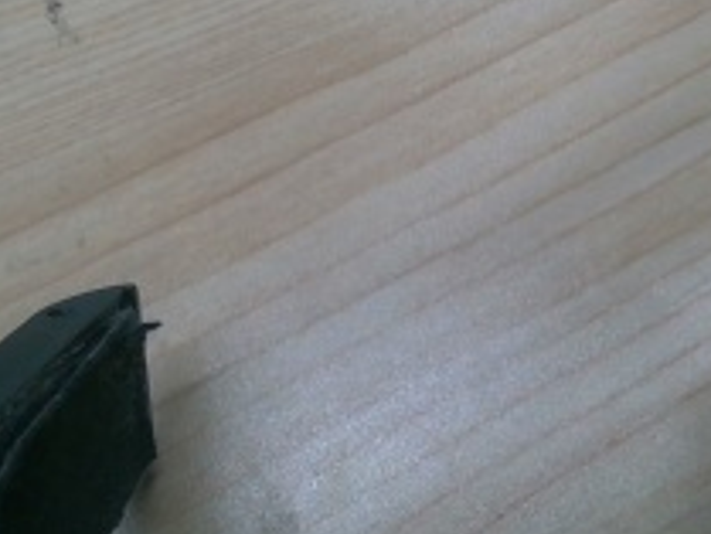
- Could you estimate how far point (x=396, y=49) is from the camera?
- roughly 0.130 m
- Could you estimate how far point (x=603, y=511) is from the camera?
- roughly 0.097 m
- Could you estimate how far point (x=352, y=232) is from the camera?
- roughly 0.115 m
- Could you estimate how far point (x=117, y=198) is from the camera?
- roughly 0.119 m
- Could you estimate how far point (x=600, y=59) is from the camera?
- roughly 0.127 m
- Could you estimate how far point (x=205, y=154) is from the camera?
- roughly 0.122 m
